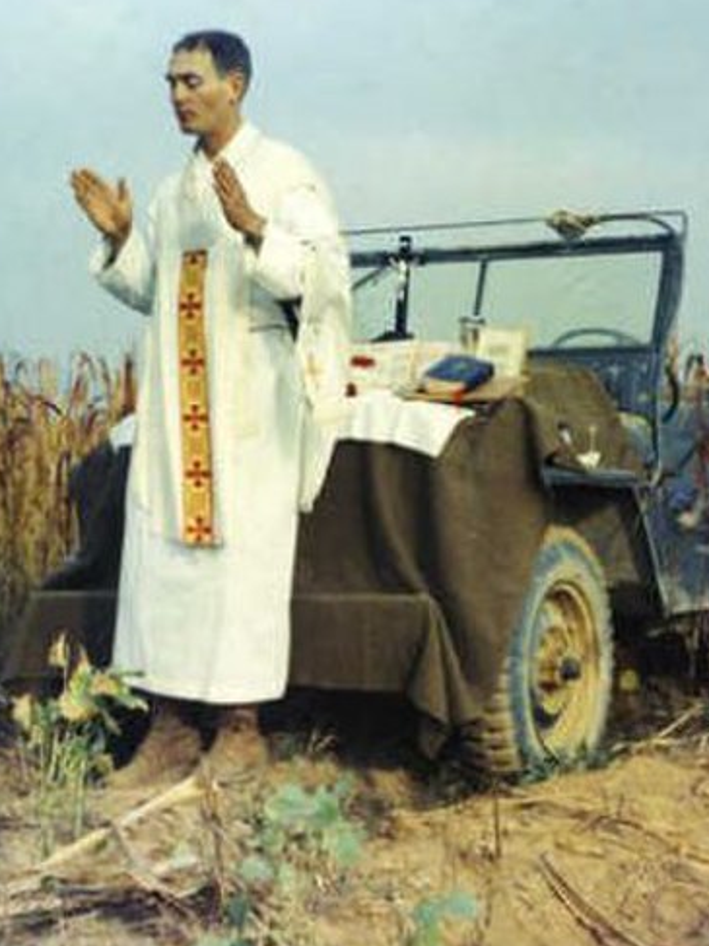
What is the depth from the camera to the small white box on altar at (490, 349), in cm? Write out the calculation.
Opposite edges: (459, 341), (528, 341)
Physical size across the line of sight ≈ 22.0 cm
Size in pixels = 528 − 459 = 69 px
Focal length ≈ 1680 px
Depth = focal length × physical size ÷ size in pixels = 1680 × 22.0 ÷ 69 = 535.7 cm
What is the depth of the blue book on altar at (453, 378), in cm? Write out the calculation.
Opposite edges: (421, 375), (494, 375)
Physical size across the line of sight ≈ 20.9 cm
Size in pixels = 494 − 421 = 73 px
Depth = focal length × physical size ÷ size in pixels = 1680 × 20.9 ÷ 73 = 481.0 cm
